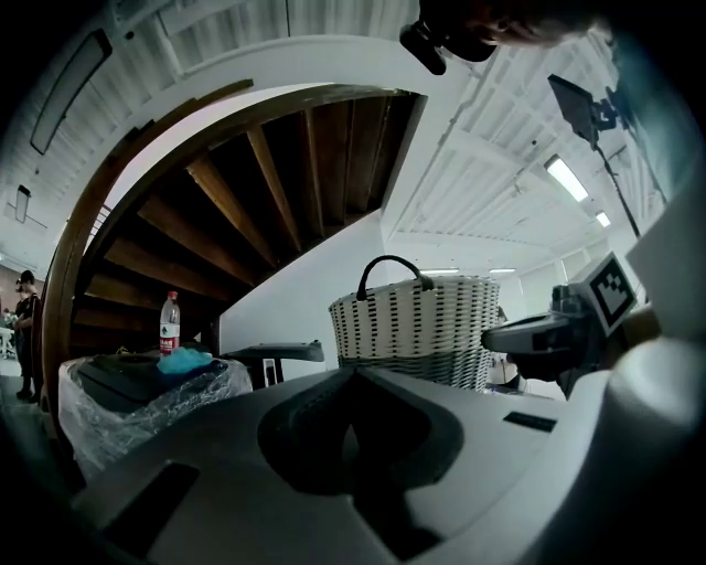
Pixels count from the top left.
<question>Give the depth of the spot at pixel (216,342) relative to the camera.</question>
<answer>~144.7 centimetres.</answer>
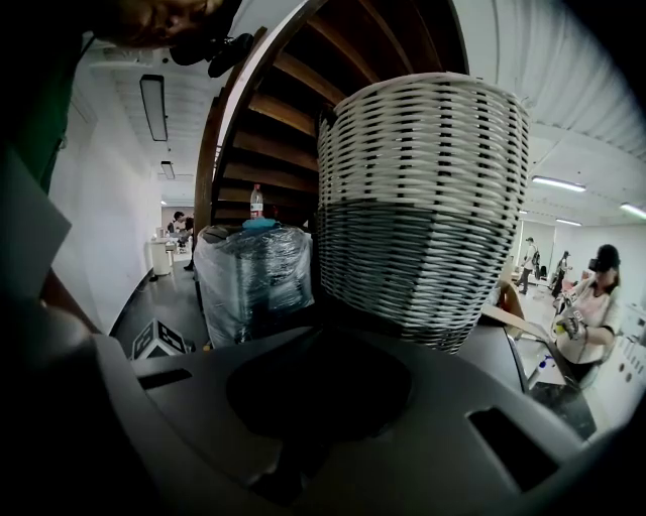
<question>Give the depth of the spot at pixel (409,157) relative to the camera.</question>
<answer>~12.2 centimetres.</answer>
